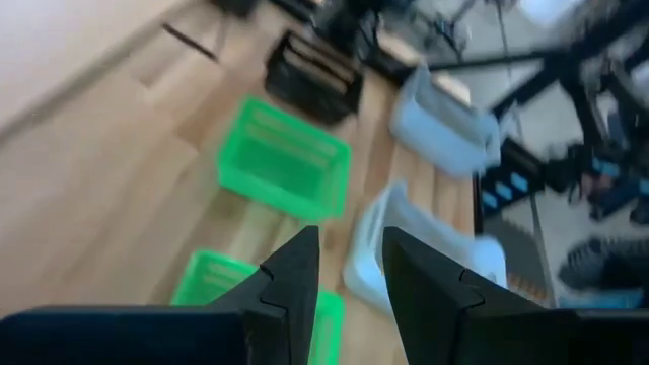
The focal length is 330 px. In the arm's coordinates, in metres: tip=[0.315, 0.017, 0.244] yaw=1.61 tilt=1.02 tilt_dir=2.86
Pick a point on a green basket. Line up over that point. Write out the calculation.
Green basket: at (285, 162)
Where the gripper would land: (211, 347)
Error right in the image ~ 0.055 m
Error up in the image ~ 0.234 m
Image right, in the arm's axes = (cos(yaw), sin(yaw)) = (cos(1.61), sin(1.61)) = (-0.039, 0.999)
Image up, in the arm's axes = (-sin(yaw), cos(yaw)) = (-0.999, -0.039)
Move = error right * image right + error up * image up = 0.055 * (-0.039, 0.999) + 0.234 * (-0.999, -0.039) = (-0.236, 0.046) m
Target = tip + move = (0.315, 0.017) + (-0.236, 0.046) = (0.079, 0.063) m
Length of the move = sqrt((-0.236)**2 + 0.046**2) = 0.240 m
Lined up before moving (within 0.02 m)? 0.240 >= 0.02, so no
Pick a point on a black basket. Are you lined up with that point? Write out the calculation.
Black basket: at (318, 85)
Where the gripper would land: (211, 347)
Error right in the image ~ 0.087 m
Error up in the image ~ 0.369 m
Image right, in the arm's axes = (cos(yaw), sin(yaw)) = (cos(1.61), sin(1.61)) = (-0.039, 0.999)
Image up, in the arm's axes = (-sin(yaw), cos(yaw)) = (-0.999, -0.039)
Move = error right * image right + error up * image up = 0.087 * (-0.039, 0.999) + 0.369 * (-0.999, -0.039) = (-0.372, 0.073) m
Target = tip + move = (0.315, 0.017) + (-0.372, 0.073) = (-0.057, 0.090) m
Length of the move = sqrt((-0.372)**2 + 0.073**2) = 0.379 m
Lined up (within 0.02 m)? 0.379 >= 0.02, so no
